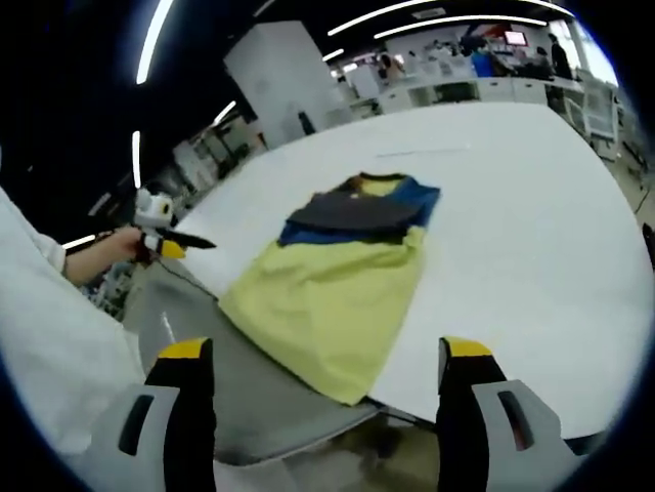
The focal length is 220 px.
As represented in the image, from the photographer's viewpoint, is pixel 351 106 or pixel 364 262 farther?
pixel 351 106

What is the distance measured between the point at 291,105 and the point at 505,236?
3.273 metres

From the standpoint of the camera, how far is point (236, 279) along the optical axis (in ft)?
1.449

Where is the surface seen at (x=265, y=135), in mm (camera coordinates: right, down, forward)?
(-992, -1855, 3223)

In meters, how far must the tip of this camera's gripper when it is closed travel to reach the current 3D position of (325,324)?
0.153

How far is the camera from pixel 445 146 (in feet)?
1.610

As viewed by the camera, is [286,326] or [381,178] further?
[381,178]

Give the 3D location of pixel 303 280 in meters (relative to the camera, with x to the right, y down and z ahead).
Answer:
(-0.035, 0.056, 0.355)

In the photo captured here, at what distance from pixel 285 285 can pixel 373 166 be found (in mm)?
415

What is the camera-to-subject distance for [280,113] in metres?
2.817

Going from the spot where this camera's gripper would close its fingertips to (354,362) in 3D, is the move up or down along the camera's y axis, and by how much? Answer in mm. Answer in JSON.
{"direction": "down", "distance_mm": 75}

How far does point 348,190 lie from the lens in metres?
0.511

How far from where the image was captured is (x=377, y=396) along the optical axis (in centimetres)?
18.5

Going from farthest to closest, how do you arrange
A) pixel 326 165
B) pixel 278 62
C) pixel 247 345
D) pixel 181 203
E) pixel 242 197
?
pixel 181 203
pixel 278 62
pixel 242 197
pixel 326 165
pixel 247 345

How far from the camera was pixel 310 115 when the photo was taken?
8.918 ft

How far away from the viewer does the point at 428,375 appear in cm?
17.6

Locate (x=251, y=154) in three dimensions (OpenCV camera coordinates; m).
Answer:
(-1.648, -2.068, 4.382)

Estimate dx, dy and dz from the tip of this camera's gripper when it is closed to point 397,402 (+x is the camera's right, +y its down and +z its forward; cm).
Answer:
(6.3, 10.3, 4.3)

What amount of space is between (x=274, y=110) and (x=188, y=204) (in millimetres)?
3326

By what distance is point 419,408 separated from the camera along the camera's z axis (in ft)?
0.508

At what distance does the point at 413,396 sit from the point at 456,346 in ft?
0.474

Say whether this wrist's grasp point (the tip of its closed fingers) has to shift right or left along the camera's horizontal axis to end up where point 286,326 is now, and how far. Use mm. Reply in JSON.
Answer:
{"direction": "left", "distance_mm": 69}

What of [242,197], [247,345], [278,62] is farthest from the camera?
[278,62]

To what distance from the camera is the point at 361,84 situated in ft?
6.647

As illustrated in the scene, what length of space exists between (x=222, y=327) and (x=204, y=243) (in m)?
0.175

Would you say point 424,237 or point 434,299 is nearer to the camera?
point 434,299

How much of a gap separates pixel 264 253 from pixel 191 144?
5399 mm
